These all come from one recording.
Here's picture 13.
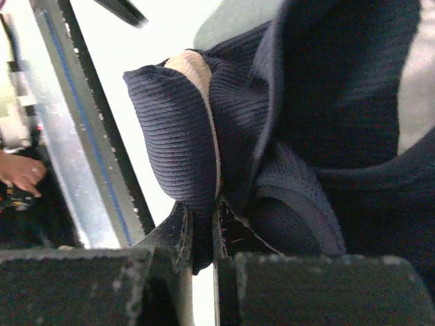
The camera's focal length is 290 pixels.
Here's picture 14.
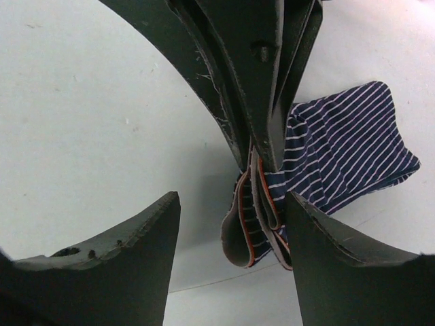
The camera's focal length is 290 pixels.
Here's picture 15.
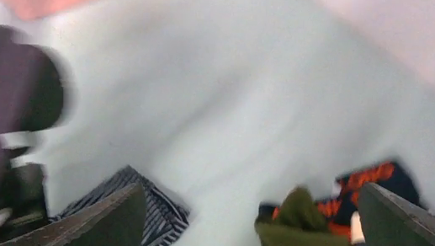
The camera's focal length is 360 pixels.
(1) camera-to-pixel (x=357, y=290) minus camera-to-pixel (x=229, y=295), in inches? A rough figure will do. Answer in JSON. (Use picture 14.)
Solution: {"value_in": -5}
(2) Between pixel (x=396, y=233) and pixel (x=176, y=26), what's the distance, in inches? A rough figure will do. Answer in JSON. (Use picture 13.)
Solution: {"value_in": 5}
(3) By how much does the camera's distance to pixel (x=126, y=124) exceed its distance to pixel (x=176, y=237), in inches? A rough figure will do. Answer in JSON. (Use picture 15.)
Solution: {"value_in": 3}
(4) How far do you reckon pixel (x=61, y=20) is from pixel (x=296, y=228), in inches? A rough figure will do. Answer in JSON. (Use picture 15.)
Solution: {"value_in": 18}
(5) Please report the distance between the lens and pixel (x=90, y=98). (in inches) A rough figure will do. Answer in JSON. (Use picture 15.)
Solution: {"value_in": 20}
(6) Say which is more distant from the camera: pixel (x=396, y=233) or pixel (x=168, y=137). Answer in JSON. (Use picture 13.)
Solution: {"value": "pixel (x=168, y=137)"}
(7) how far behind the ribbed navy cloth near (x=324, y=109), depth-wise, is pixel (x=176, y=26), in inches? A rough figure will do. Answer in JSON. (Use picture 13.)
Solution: {"value_in": 2}
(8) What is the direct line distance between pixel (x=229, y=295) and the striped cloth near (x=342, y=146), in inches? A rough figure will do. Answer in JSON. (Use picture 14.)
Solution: {"value_in": 6}
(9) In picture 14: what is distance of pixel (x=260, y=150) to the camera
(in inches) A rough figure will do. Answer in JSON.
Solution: {"value_in": 5}
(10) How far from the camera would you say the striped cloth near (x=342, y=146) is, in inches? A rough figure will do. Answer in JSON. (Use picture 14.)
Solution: {"value_in": 9}
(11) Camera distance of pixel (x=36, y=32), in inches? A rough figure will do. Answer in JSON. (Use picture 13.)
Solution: {"value_in": 17}
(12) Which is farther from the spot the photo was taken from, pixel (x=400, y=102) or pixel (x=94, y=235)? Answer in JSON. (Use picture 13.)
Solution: {"value": "pixel (x=94, y=235)"}
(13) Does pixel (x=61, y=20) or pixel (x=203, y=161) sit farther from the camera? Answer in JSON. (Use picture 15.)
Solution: {"value": "pixel (x=61, y=20)"}
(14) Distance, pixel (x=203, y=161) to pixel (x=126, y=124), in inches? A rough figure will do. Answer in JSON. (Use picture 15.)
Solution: {"value_in": 4}
